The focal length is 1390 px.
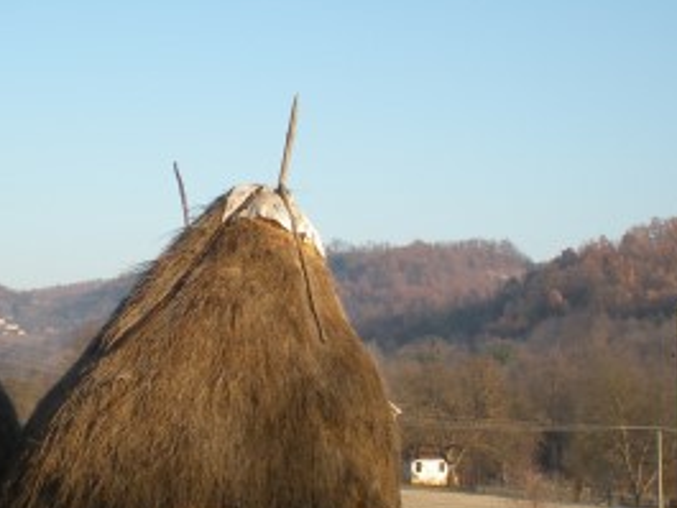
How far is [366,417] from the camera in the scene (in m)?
15.0

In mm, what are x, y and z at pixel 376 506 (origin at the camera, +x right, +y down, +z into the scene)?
(394, 2617, 14373)

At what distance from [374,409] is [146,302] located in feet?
9.62

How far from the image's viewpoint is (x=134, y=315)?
52.0 feet

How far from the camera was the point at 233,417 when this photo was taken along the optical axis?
46.5 feet

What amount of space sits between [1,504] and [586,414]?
64.8 metres

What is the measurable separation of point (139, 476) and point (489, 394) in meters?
65.3

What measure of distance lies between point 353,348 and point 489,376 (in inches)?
2528

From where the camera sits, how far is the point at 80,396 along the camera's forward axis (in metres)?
14.7

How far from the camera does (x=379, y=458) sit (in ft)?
49.0

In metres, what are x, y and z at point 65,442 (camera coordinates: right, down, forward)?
(-2.82, 1.95, 14.20)

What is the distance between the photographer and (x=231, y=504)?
44.5ft

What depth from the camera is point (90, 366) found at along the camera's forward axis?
15.7 m

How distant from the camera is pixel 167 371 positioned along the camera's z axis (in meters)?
14.5

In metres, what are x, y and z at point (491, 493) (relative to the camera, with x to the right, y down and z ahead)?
(8.16, 12.83, 74.49)

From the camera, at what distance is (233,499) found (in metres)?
13.6
